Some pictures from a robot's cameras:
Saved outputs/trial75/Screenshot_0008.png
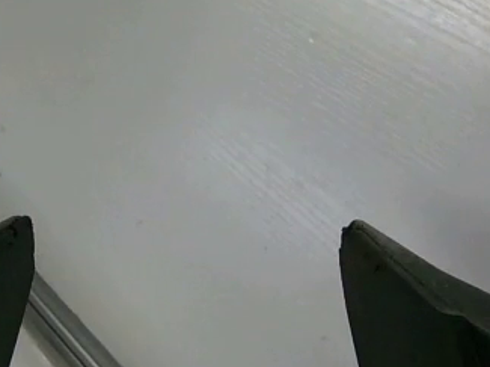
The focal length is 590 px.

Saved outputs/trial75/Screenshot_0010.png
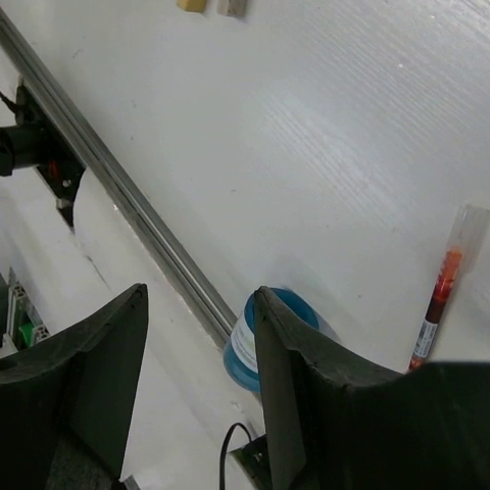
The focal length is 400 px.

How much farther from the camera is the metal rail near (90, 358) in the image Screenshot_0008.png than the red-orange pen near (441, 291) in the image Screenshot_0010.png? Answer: 197 mm.
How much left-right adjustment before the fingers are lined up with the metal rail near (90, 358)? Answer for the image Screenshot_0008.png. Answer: Left: 85 mm.
